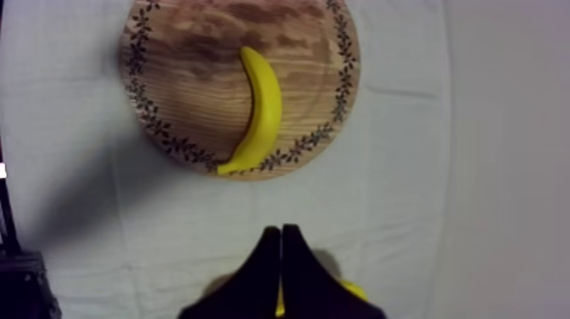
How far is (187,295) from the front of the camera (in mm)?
390

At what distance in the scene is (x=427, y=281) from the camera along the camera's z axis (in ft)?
1.92

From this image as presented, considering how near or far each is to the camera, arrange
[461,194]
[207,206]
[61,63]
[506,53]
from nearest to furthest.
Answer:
[61,63], [207,206], [506,53], [461,194]

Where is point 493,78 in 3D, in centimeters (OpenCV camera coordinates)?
(32.6, -13.5, 45.9)

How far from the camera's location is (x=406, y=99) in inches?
19.15

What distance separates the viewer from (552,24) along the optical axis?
35.3 cm

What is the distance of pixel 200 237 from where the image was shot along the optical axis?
0.39 m

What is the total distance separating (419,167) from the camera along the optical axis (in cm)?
51.9

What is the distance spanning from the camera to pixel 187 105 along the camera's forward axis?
0.35 meters

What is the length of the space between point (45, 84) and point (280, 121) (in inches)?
11.29

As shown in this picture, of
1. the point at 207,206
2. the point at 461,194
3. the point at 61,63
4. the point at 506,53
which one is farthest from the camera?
the point at 461,194

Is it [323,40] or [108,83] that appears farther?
[323,40]

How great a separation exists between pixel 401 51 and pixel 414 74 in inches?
1.70

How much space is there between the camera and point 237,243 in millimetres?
408

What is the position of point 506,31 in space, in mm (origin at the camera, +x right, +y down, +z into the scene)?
(342, -208, 422)

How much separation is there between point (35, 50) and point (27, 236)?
216 mm

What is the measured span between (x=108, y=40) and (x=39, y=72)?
0.09 metres

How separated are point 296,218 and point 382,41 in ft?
0.93

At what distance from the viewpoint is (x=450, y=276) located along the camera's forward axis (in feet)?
1.85

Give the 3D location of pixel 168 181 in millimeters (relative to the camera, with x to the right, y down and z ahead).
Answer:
(-144, 23, 360)

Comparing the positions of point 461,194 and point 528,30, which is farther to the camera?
point 461,194

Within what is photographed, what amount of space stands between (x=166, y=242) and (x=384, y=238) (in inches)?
13.15

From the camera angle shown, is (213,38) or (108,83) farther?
(213,38)
